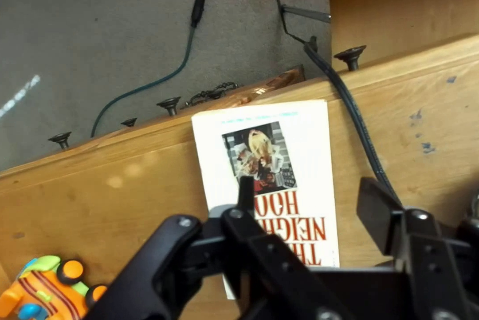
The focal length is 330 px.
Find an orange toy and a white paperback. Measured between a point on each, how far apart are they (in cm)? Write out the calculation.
Orange toy: at (49, 294), depth ≈ 34.8 cm
White paperback: at (264, 142), depth ≈ 25.5 cm
Gap in the image plane ≈ 27.4 cm
Depth gap = 34.8 - 25.5 = 9.3 cm
Total distance = √(gap in the image plane² + depth gap²) = √(27.4² + 9.3²) = 28.9 cm
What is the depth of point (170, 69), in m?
1.085
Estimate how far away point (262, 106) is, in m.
0.246
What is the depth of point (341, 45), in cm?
57.2
